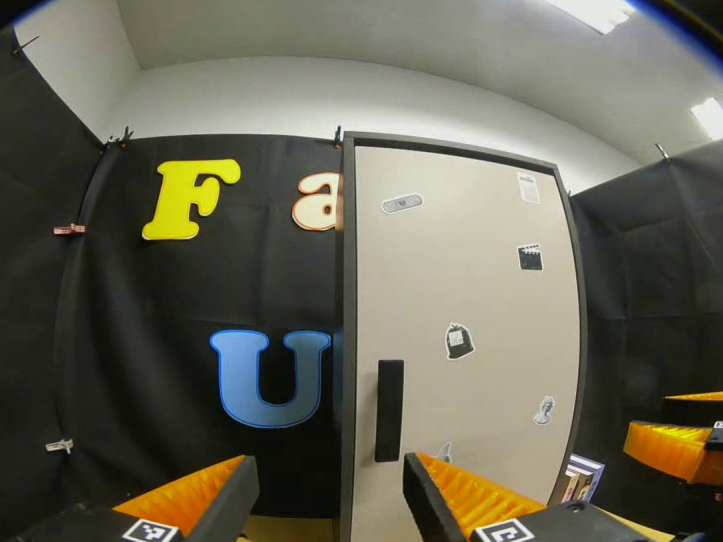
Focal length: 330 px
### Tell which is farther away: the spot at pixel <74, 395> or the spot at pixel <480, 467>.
That would be the spot at pixel <74, 395>.

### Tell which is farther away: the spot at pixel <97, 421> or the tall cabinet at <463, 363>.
That would be the spot at pixel <97, 421>.

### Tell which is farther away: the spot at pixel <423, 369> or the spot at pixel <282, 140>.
That would be the spot at pixel <282, 140>.

